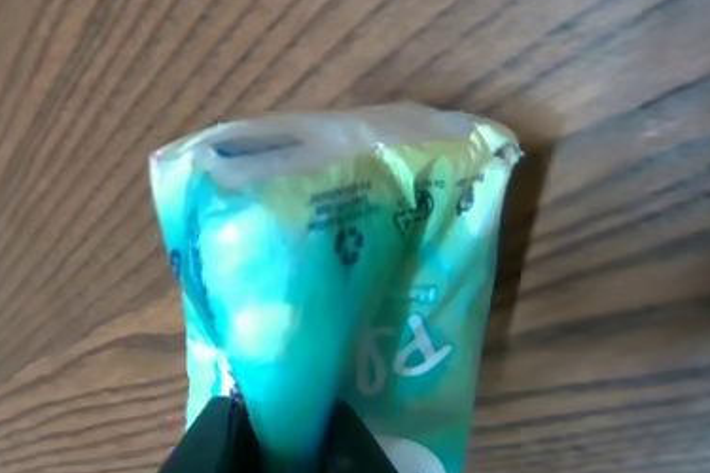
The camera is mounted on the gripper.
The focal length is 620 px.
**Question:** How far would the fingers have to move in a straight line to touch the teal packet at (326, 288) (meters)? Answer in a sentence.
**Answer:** The teal packet at (326, 288) sits 0.031 meters from the gripper's fingertips.

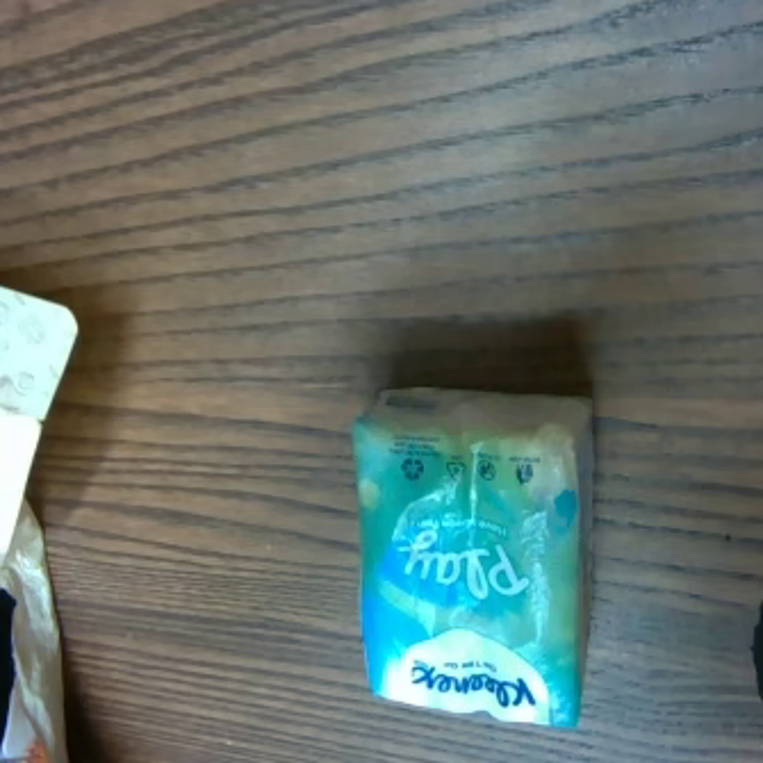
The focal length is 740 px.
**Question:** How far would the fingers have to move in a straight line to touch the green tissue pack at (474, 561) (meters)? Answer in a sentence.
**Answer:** The green tissue pack at (474, 561) sits 0.048 meters from the gripper's fingertips.

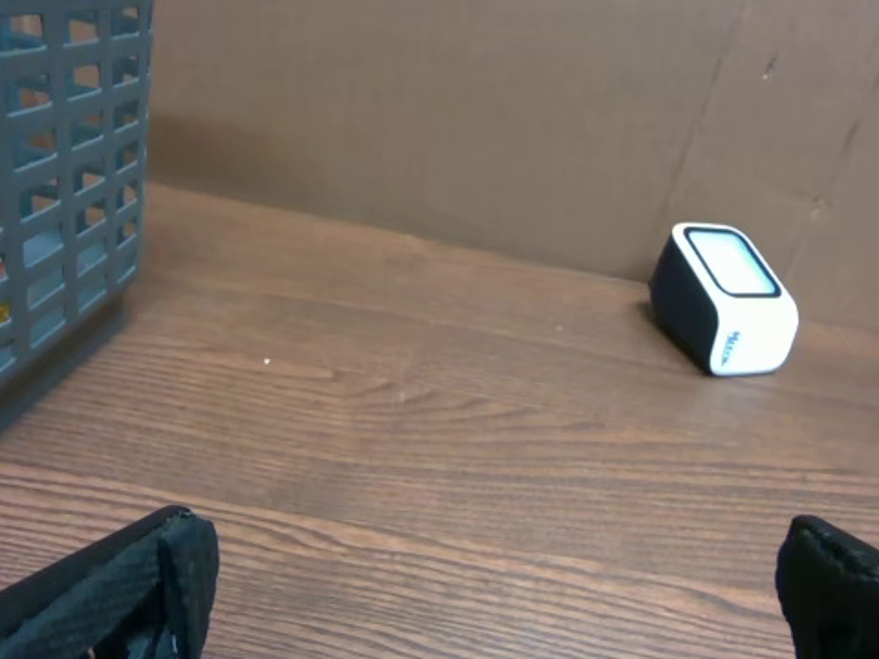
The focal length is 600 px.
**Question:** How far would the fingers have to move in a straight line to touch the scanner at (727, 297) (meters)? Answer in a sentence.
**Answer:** The scanner at (727, 297) sits 0.431 meters from the gripper's fingertips.

